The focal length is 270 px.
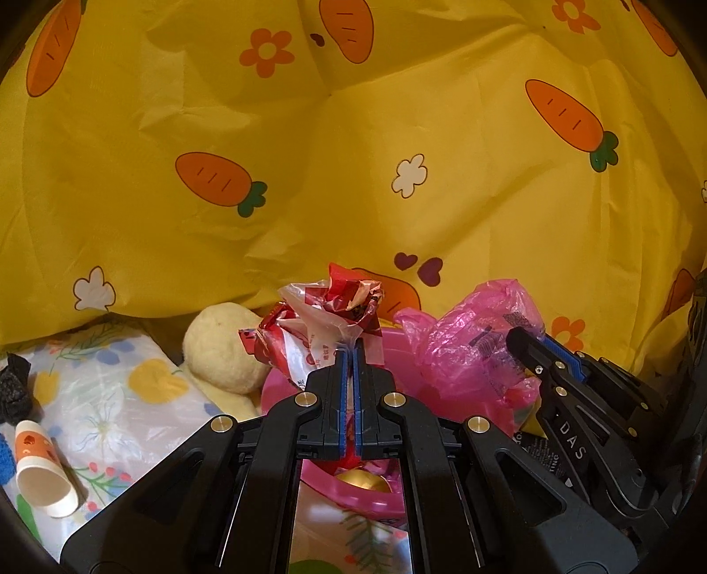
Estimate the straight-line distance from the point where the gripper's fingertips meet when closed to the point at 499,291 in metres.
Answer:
0.105

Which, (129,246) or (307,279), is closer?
(129,246)

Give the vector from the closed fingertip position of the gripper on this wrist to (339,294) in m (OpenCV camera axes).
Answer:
(-0.005, -0.028, 0.006)

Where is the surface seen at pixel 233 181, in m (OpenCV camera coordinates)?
(-0.189, -0.163, 0.386)

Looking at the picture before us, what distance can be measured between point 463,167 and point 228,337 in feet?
1.329

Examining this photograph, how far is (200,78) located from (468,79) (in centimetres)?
39.2

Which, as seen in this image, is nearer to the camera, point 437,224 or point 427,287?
point 437,224

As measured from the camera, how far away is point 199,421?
0.747ft

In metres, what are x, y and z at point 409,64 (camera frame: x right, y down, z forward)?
(0.094, -0.341, 0.312)

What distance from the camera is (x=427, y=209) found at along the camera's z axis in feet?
1.224

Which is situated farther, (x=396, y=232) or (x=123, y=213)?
(x=396, y=232)

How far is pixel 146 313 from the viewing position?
0.309 metres

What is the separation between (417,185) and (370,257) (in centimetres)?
13.7

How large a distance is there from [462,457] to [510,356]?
0.111 metres

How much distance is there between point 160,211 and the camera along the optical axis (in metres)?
0.316

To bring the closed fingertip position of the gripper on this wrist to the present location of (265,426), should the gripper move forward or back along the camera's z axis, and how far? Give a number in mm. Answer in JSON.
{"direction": "back", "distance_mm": 65}

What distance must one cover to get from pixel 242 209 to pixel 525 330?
1.438 feet

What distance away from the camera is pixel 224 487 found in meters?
0.048

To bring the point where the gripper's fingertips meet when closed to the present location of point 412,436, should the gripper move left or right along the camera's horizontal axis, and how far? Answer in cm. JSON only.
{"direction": "right", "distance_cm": 1.7}

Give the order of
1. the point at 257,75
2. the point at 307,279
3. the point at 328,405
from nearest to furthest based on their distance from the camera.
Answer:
the point at 328,405 → the point at 257,75 → the point at 307,279

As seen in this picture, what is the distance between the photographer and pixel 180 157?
1.018ft

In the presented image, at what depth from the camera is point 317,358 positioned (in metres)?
0.135

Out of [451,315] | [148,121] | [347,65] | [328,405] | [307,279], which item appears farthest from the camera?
[307,279]

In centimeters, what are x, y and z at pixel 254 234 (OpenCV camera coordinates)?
(-17.3, -8.6, 46.6)

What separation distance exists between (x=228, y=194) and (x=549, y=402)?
1.530 ft

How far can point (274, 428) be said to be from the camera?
0.065 meters

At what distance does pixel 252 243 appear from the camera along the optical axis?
0.471 m
